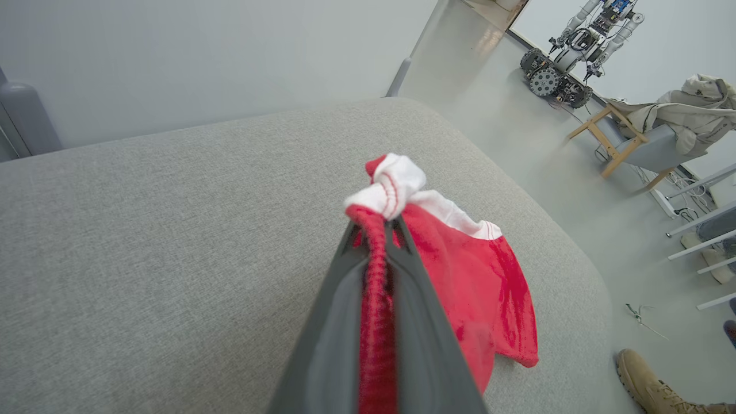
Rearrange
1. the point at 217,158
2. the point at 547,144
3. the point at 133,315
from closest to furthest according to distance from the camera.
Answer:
the point at 133,315 → the point at 217,158 → the point at 547,144

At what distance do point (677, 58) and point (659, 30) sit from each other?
0.875 feet

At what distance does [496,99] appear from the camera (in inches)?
76.76

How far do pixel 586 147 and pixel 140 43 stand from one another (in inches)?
98.30

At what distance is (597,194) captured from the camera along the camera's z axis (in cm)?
157.4

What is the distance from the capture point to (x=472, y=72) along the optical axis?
213.8 cm

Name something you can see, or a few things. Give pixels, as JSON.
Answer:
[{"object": "white band", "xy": [396, 180]}]

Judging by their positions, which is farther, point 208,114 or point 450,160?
point 208,114

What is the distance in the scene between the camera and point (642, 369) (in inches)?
29.67

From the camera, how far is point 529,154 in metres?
1.56

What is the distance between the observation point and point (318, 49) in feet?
2.29

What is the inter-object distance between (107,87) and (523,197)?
72.0cm

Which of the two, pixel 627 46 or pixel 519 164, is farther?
pixel 627 46

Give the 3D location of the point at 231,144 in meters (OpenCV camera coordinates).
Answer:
(-0.138, -0.054, 0.284)

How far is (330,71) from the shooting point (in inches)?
30.61

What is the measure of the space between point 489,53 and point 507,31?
4.131 feet

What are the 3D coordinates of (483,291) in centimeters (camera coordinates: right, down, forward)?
(11.0, 8.9, 26.5)

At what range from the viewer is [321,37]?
67.0 centimetres
